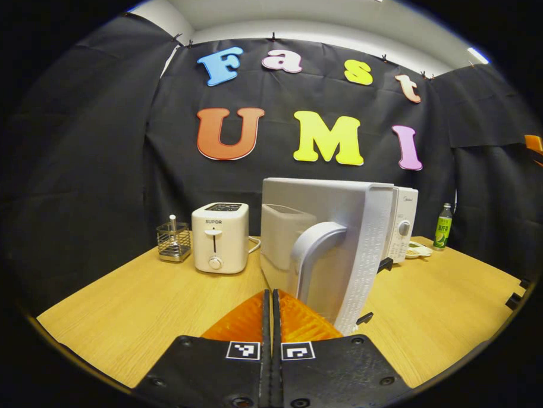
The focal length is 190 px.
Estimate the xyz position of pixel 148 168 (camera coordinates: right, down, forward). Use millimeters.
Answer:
(-601, -203, 774)

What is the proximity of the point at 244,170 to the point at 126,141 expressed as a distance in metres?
0.597

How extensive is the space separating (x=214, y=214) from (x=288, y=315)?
1.077 ft

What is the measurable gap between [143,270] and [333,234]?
0.455 meters

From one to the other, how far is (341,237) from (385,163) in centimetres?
93.5

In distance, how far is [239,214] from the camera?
0.423 meters

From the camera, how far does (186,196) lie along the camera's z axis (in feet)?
2.695

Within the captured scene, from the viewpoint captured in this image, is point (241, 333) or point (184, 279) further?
point (184, 279)

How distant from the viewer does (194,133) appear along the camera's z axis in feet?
2.642

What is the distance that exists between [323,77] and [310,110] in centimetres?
30.2

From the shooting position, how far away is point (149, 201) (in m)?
0.791

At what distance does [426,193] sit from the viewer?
0.866 metres

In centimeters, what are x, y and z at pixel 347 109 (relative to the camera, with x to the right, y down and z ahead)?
(40.3, -58.4, 85.6)

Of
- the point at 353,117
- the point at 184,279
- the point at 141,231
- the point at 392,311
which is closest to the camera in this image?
the point at 392,311

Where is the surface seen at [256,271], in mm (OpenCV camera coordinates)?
(-38, 188, 442)

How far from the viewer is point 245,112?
2.708 ft

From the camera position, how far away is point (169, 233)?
1.422ft

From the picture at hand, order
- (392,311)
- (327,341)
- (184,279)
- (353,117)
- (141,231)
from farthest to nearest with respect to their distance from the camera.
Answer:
(353,117) > (141,231) > (184,279) > (392,311) > (327,341)

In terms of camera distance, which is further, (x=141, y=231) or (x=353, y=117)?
(x=353, y=117)

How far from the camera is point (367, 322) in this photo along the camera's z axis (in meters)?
0.222

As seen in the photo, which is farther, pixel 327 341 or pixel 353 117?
pixel 353 117

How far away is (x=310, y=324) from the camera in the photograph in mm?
86

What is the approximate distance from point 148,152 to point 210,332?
974 millimetres
